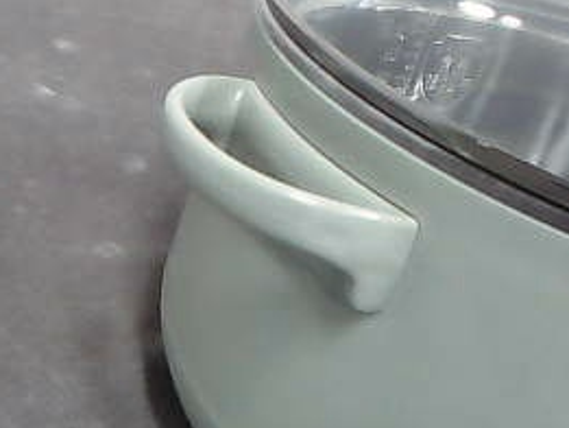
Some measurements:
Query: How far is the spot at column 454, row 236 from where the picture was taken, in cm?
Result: It's about 21.1 cm away.
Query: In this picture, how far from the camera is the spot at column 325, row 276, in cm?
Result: It's about 23.2 cm away.
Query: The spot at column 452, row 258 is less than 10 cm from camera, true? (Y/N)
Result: N.
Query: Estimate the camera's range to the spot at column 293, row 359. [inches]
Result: It's about 9.7 in away.
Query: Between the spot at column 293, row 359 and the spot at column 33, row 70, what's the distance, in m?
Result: That's roughly 0.336 m.
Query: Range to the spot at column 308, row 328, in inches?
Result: Looks like 9.5 in.
